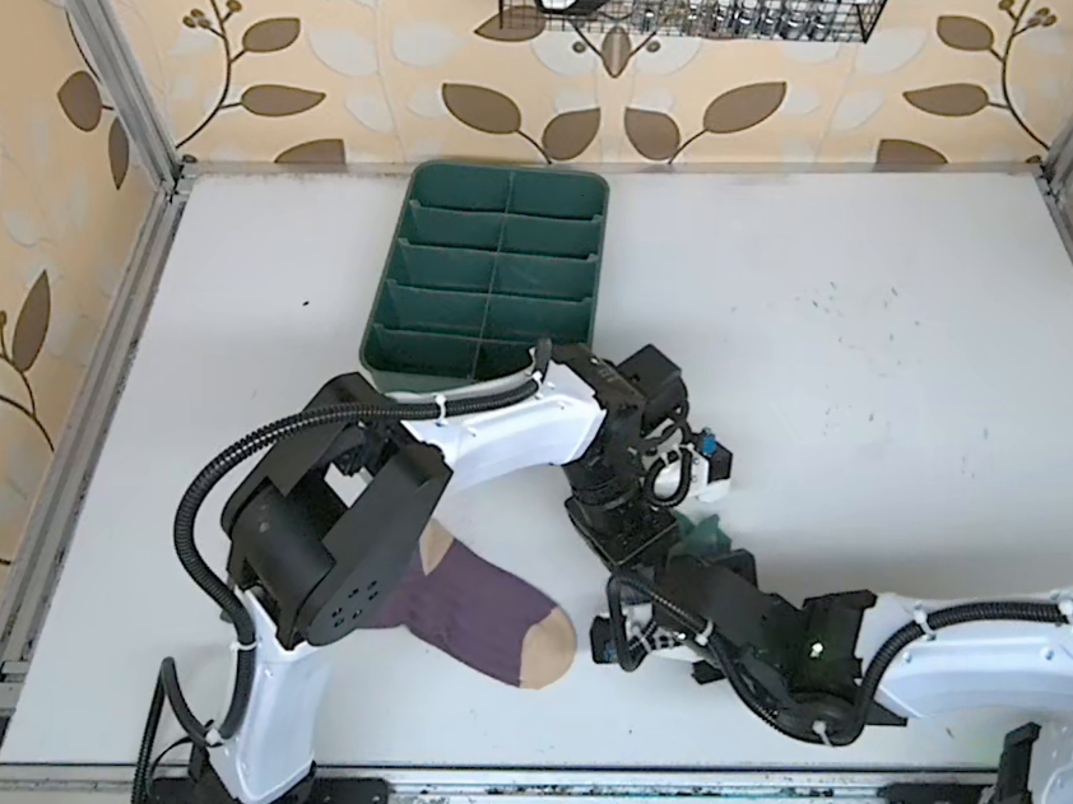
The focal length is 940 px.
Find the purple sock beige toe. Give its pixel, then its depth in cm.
(481, 610), 86.0 cm
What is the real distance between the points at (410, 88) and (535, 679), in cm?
69.2
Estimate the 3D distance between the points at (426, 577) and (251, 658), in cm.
33.2
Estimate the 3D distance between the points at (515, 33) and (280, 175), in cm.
36.8
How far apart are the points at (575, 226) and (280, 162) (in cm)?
43.4
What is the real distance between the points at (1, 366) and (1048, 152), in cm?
126.4
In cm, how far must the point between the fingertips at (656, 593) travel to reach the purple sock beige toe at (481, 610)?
16.2
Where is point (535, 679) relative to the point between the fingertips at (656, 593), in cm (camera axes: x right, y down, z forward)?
-11.0, 6.6, -3.0
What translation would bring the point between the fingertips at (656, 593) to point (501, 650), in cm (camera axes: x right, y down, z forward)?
-14.1, 4.6, -1.6
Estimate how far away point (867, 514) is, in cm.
92.0
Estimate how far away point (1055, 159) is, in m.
1.231
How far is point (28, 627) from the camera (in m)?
0.875
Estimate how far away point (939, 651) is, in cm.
56.2
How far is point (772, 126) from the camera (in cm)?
120.7
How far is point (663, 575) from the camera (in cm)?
84.1
